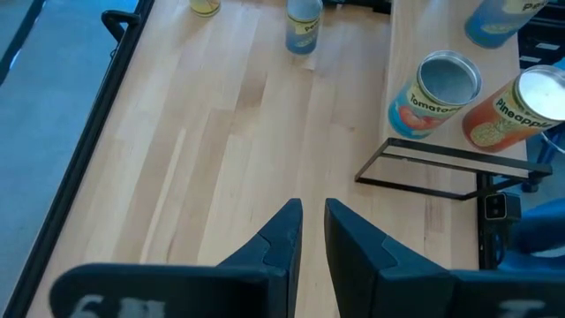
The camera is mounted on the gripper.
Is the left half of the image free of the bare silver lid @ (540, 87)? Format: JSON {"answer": "yes"}
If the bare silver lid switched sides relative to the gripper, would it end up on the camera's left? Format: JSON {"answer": "yes"}
